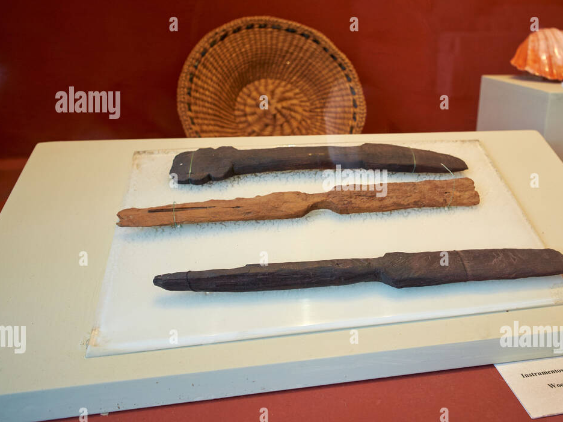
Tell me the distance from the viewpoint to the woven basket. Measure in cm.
It's roughly 91.3 cm from the lens.
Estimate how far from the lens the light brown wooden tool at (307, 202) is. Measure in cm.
I'd say 59.8 cm.
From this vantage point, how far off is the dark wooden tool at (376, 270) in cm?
The camera is 53.4 cm from the dark wooden tool at (376, 270).
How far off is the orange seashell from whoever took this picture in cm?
It's 88.2 cm away.
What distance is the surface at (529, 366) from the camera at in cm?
Estimated at 52.7 cm.
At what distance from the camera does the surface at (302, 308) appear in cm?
About 52.3 cm from the camera.
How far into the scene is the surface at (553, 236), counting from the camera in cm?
Maybe 61.7 cm.
